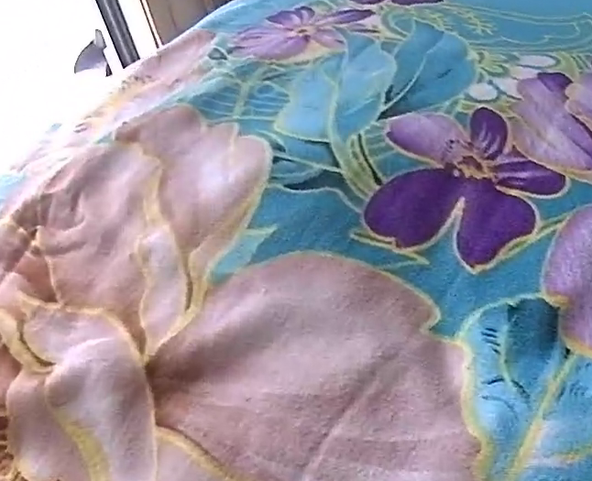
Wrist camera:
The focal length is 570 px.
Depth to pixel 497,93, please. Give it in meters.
I'd estimate 0.214m.
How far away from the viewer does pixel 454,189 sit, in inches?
Approximately 7.0in.
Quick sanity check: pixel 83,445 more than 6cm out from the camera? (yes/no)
yes
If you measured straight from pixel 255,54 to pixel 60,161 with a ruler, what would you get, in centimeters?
Straight line: 10.7cm.
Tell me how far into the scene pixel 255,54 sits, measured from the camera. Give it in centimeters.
Pixel 255,54 sits about 28.0cm away.
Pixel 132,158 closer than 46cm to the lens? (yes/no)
yes
